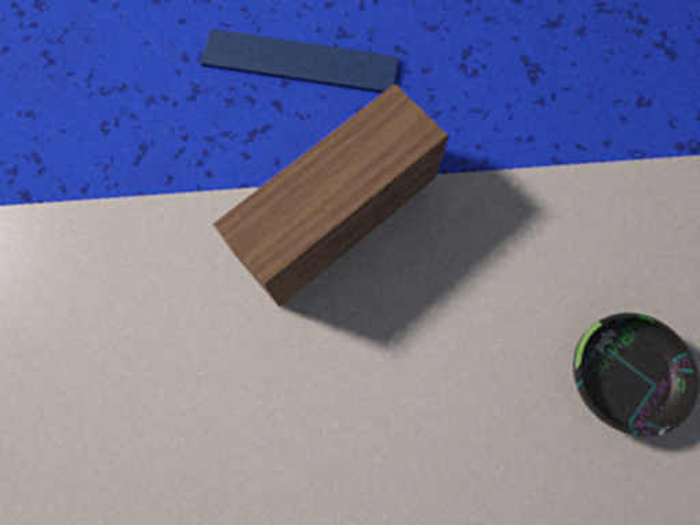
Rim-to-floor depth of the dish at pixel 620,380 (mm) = 13
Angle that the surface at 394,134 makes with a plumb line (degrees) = 90
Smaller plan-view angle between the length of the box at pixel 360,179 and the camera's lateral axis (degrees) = 41
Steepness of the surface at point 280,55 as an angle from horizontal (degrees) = 0
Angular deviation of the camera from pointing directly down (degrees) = 16
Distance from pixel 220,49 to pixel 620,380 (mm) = 335
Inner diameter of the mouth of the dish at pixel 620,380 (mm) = 63
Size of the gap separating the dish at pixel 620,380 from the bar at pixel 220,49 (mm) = 197
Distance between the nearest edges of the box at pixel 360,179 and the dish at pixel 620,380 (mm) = 129
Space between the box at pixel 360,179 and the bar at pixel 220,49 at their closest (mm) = 31
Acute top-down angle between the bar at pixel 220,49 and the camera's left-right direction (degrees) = 10
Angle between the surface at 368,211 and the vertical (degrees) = 1
